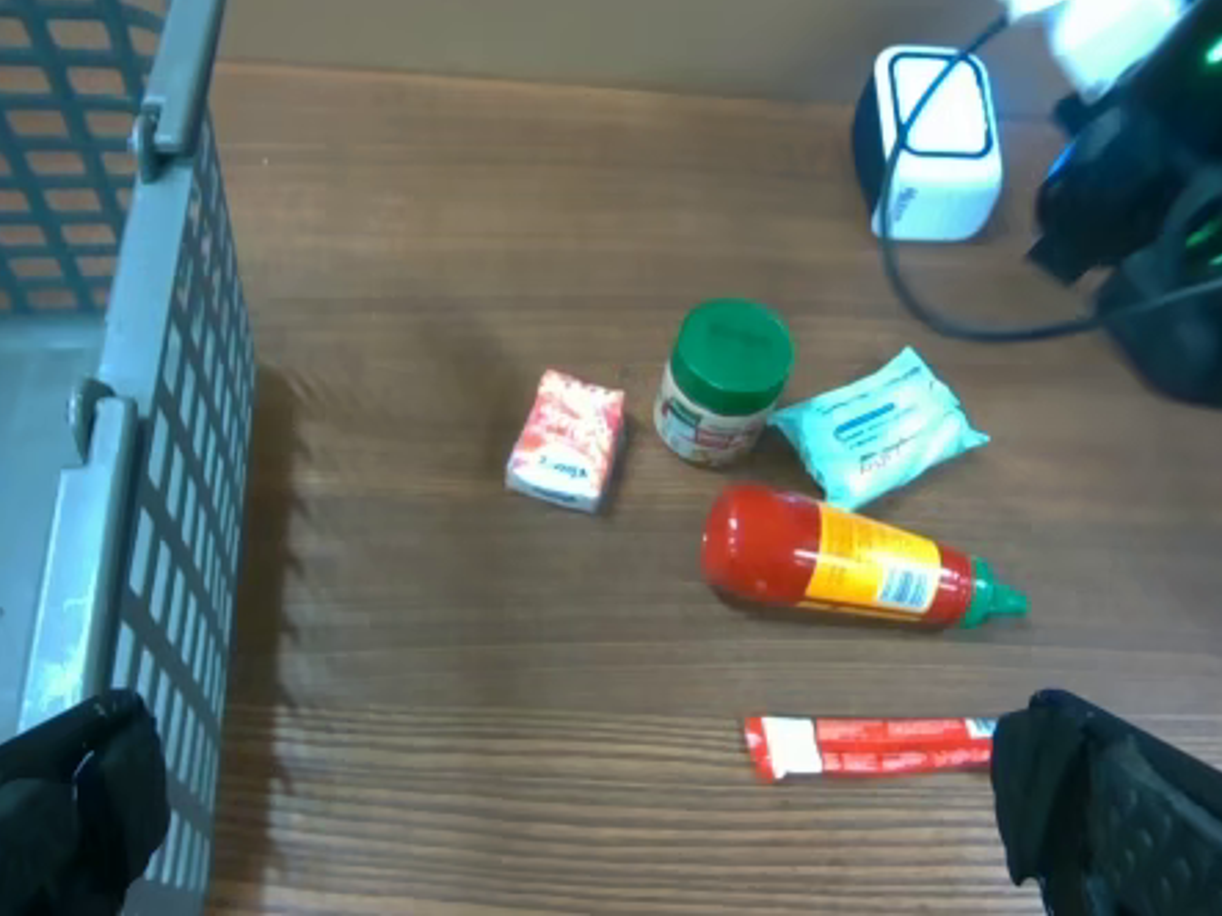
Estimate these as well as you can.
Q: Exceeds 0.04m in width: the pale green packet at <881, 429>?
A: yep
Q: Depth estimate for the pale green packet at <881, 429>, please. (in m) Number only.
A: 0.54
